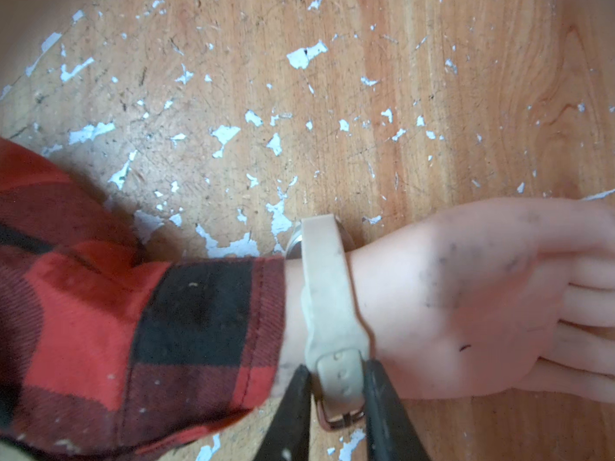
end effector centering move for the red-and-black plaid sleeve: Left by 7.2 centimetres / up by 1.2 centimetres.
